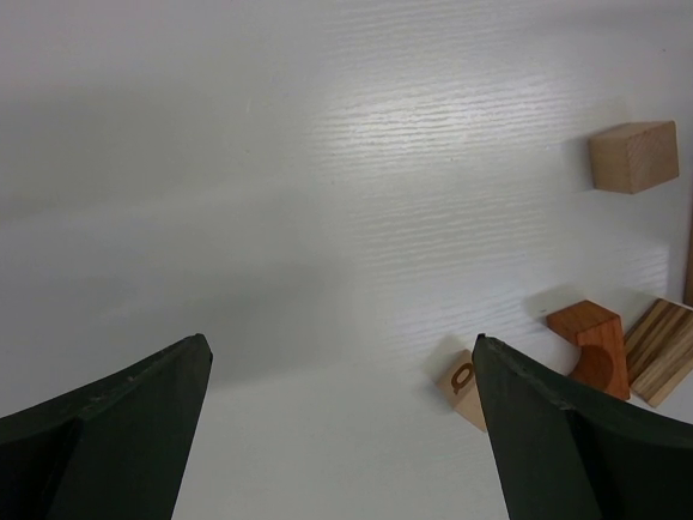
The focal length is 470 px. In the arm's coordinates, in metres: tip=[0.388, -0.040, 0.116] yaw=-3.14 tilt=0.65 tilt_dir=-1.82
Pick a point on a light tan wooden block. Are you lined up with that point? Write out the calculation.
Light tan wooden block: at (633, 156)
Spot straight below the gripper: (309, 276)
Error right in the image ≈ 0.164 m
Error up in the image ≈ 0.062 m
Image right, in the arm's axes = (cos(yaw), sin(yaw)) = (cos(-3.14), sin(-3.14)) = (-1.000, -0.002)
Image up, in the arm's axes = (-sin(yaw), cos(yaw)) = (0.002, -1.000)
Move = error right · image right + error up · image up = 0.164 · (-1.000, -0.002) + 0.062 · (0.002, -1.000) = (-0.164, -0.062) m
Target = tip + move = (0.388, -0.040) + (-0.164, -0.062) = (0.224, -0.102) m
Length of the move = √((-0.164)² + (-0.062)²) = 0.175 m
Lined up (within 0.02 m)? 0.175 ≥ 0.02, so no
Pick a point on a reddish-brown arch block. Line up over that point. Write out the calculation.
Reddish-brown arch block: at (590, 326)
Spot straight below the gripper: (309, 276)
Error right in the image ≈ 0.156 m
Error up in the image ≈ -0.031 m
Image right, in the arm's axes = (cos(yaw), sin(yaw)) = (cos(-3.14), sin(-3.14)) = (-1.000, -0.002)
Image up, in the arm's axes = (-sin(yaw), cos(yaw)) = (0.002, -1.000)
Move = error right · image right + error up · image up = 0.156 · (-1.000, -0.002) + (-0.031) · (0.002, -1.000) = (-0.156, 0.031) m
Target = tip + move = (0.388, -0.040) + (-0.156, 0.031) = (0.232, -0.009) m
Length of the move = √((-0.156)² + 0.031²) = 0.159 m
Already lined up (within 0.02 m)? 0.159 ≥ 0.02, so no
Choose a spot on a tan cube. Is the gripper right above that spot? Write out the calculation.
Tan cube: at (457, 384)
Spot straight below the gripper: (309, 276)
Error right in the image ≈ 0.083 m
Error up in the image ≈ -0.066 m
Image right, in the arm's axes = (cos(yaw), sin(yaw)) = (cos(-3.14), sin(-3.14)) = (-1.000, -0.002)
Image up, in the arm's axes = (-sin(yaw), cos(yaw)) = (0.002, -1.000)
Move = error right · image right + error up · image up = 0.083 · (-1.000, -0.002) + (-0.066) · (0.002, -1.000) = (-0.083, 0.066) m
Target = tip + move = (0.388, -0.040) + (-0.083, 0.066) = (0.305, 0.026) m
Length of the move = √((-0.083)² + 0.066²) = 0.106 m
Lined up (within 0.02 m)? 0.106 ≥ 0.02, so no
